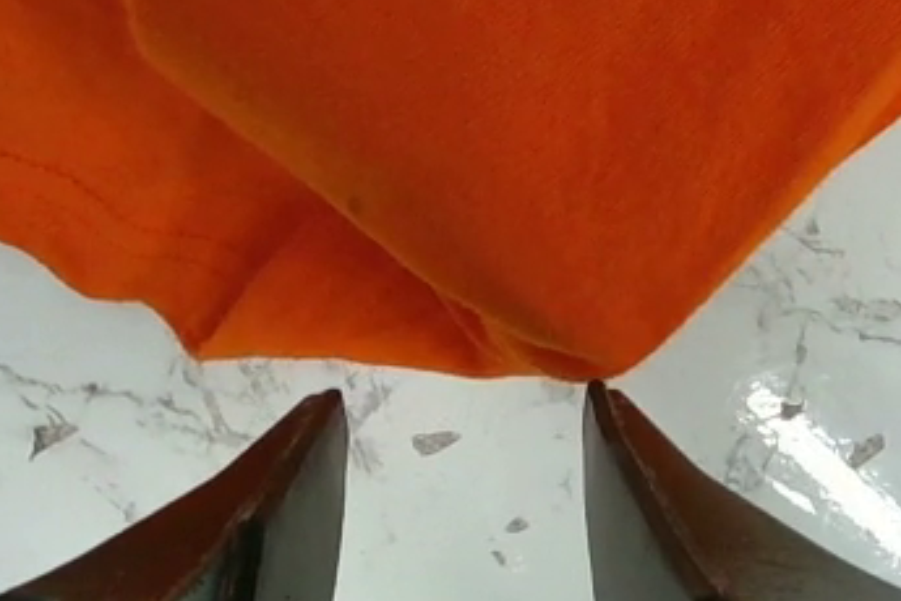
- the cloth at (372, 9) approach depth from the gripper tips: 22 millimeters.
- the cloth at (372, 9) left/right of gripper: Left.
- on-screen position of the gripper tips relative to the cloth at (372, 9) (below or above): Below.
